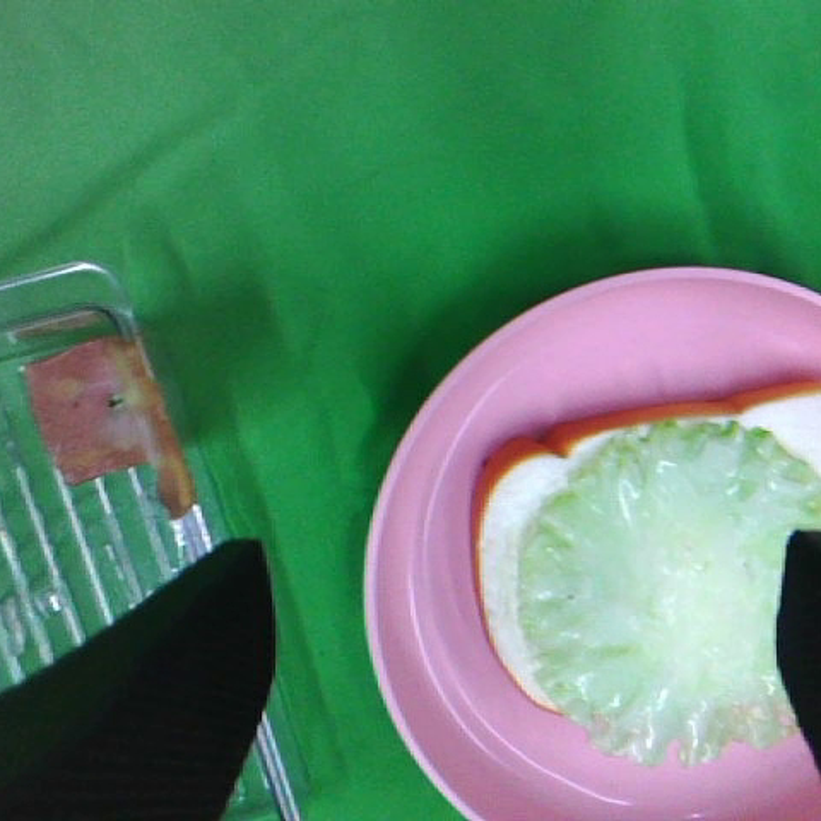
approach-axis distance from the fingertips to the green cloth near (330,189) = 184 mm
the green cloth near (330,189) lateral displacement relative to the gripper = 61 mm to the left
